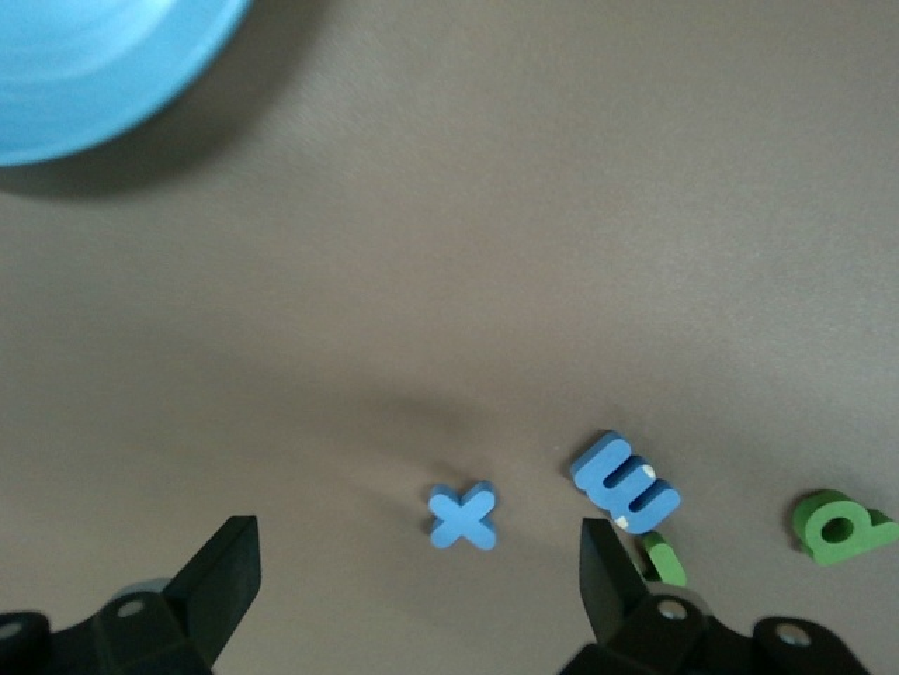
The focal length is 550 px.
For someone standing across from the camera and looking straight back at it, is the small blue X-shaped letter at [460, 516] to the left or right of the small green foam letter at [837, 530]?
right
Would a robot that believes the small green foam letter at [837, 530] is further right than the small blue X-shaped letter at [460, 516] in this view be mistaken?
no
